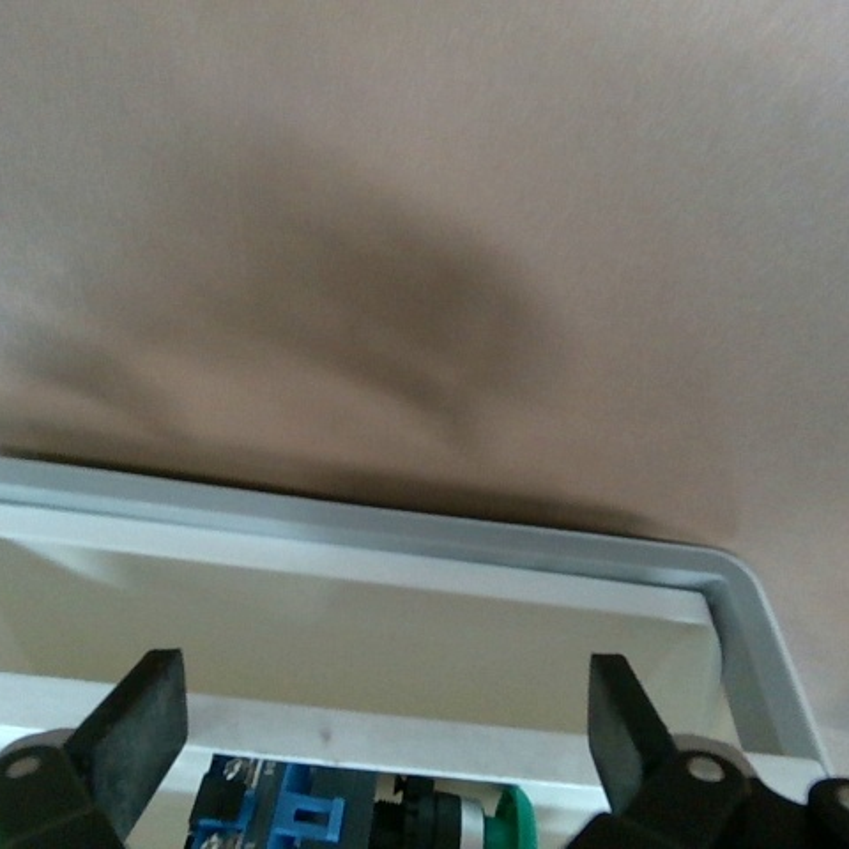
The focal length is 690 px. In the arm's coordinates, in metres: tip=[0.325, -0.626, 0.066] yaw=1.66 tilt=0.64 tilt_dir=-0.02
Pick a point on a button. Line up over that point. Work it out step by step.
Button: pixel (374, 821)
Spot straight below the gripper: (414, 466)
Error right in the image: about -0.002 m
Error up in the image: about -0.023 m
Image right, in the arm's axes = (cos(yaw), sin(yaw)) = (cos(1.66), sin(1.66)) = (-0.089, 0.996)
Image up, in the arm's axes = (-sin(yaw), cos(yaw)) = (-0.996, -0.089)
Move = error right * image right + error up * image up = -0.002 * (-0.089, 0.996) + (-0.023) * (-0.996, -0.089) = (0.023, 0.000) m
Target = tip + move = (0.325, -0.626) + (0.023, 0.000) = (0.348, -0.626) m
Distance to move = sqrt(0.023^2 + 0.000^2) = 0.023 m
Lined up to begin with (within 0.02 m)? 0.023 >= 0.02, so no
